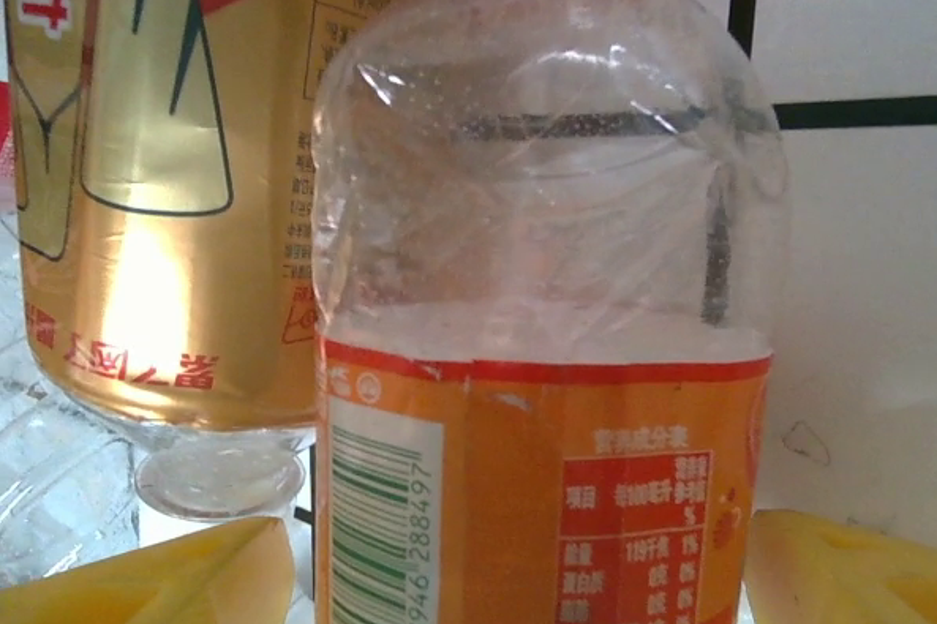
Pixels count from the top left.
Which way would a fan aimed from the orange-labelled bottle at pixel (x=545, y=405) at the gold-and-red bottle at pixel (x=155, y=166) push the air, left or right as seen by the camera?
left

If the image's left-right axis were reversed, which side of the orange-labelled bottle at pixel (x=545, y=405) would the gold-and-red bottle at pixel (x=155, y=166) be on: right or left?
right

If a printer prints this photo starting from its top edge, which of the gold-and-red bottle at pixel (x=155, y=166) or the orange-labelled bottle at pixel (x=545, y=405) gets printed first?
the gold-and-red bottle

